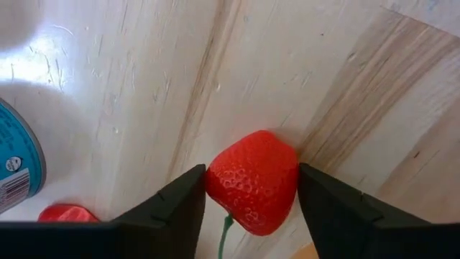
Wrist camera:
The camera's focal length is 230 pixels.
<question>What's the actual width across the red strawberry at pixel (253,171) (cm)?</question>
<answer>3.6 centimeters</answer>
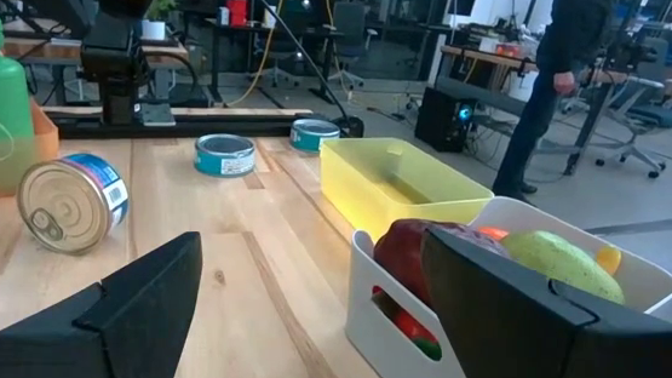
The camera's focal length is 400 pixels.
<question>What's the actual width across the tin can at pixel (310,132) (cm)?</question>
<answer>8.1 centimeters</answer>
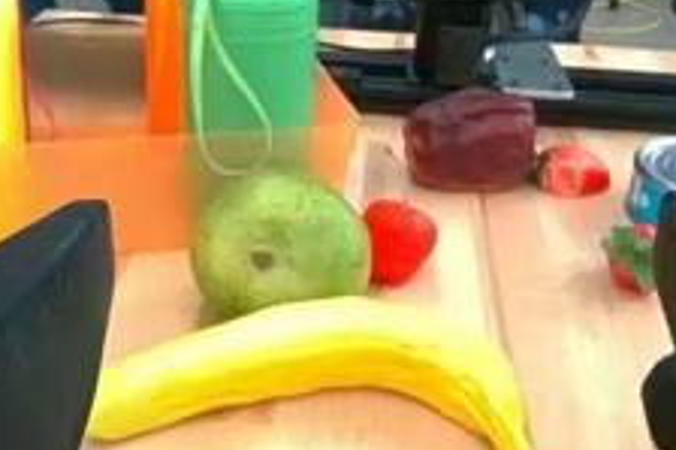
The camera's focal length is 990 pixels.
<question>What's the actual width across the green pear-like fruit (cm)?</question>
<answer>7.6 centimeters</answer>
